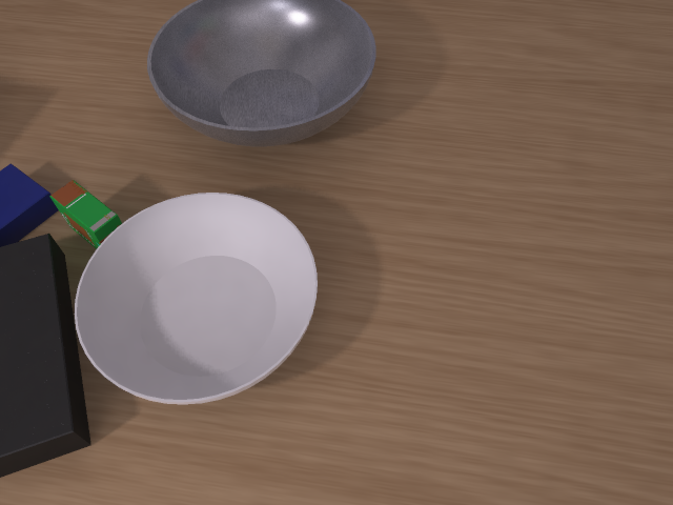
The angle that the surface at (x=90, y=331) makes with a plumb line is 27°.
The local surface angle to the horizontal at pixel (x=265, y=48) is 38°.
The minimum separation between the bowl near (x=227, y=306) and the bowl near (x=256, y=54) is 49 mm.
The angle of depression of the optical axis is 56°.
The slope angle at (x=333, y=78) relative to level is 38°.
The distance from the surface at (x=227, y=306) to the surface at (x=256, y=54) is 275 mm.
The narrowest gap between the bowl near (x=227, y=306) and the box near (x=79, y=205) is 10 mm.
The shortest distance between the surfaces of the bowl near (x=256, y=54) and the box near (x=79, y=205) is 90 mm.
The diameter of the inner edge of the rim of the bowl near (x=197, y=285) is 158 mm.
